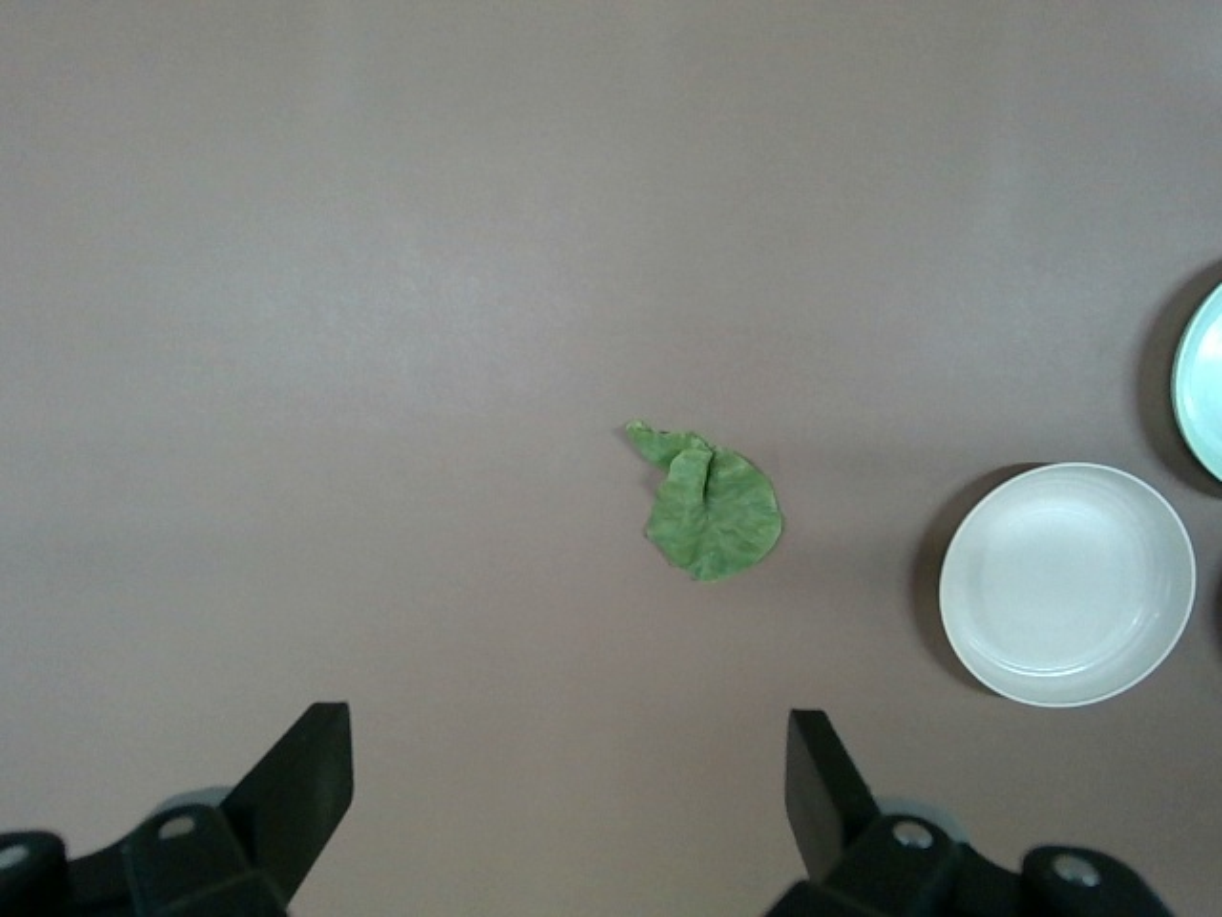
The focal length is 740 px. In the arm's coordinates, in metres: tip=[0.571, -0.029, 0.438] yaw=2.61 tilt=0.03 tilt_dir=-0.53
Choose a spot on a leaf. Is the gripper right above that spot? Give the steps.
Leaf: pixel (715, 520)
Spot straight below the gripper: (623, 495)
Error right in the image ≈ 0.073 m
Error up in the image ≈ -0.022 m
Image right, in the arm's axes = (cos(yaw), sin(yaw)) = (cos(2.61), sin(2.61)) = (-0.862, 0.507)
Image up, in the arm's axes = (-sin(yaw), cos(yaw)) = (-0.507, -0.862)
Move = error right * image right + error up * image up = 0.073 * (-0.862, 0.507) + (-0.022) * (-0.507, -0.862) = (-0.052, 0.056) m
New position = tip + move = (0.571, -0.029) + (-0.052, 0.056) = (0.519, 0.027) m
Distance to move = sqrt((-0.052)^2 + 0.056^2) = 0.076 m
Lined up (within 0.02 m)? 0.076 >= 0.02, so no
